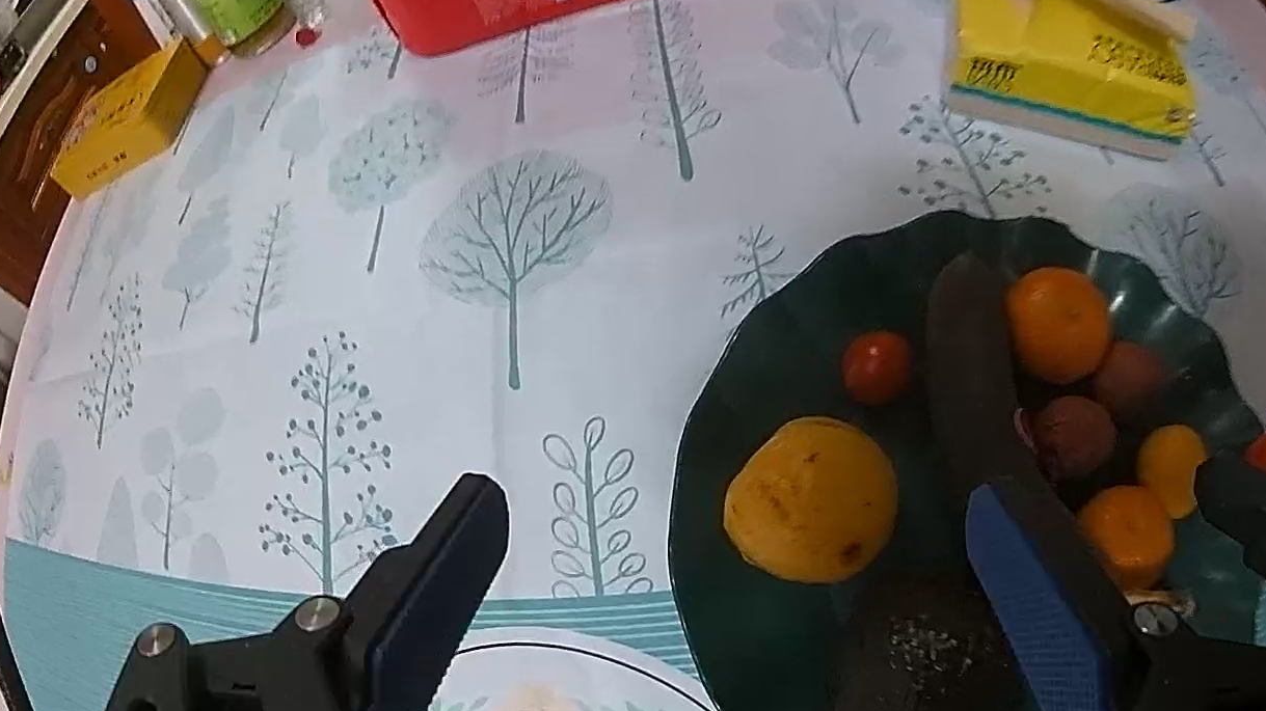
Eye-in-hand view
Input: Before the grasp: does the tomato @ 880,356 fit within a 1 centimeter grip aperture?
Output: nope
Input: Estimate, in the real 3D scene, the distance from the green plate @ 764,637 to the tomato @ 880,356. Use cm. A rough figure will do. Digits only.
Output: 10
